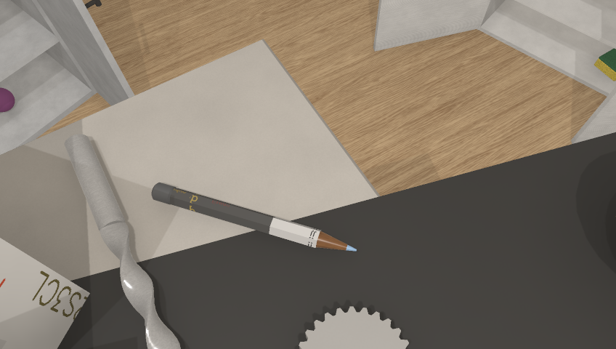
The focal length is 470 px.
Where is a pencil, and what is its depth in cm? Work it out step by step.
Pixel: (246, 217)
Edge pixels: (153, 189), (356, 250)
Apparent size = √((356 - 153)² + (250 - 189)²) = 212 px
True size ≈ 10.0 cm
Depth = focal length × true size / apparent size = 470 × 10.0 / 212 = 22.2 cm
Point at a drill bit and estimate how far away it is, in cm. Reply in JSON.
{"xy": [118, 239], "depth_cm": 21.4}
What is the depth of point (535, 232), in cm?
21.9
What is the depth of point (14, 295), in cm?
16.6
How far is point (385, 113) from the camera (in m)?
1.301
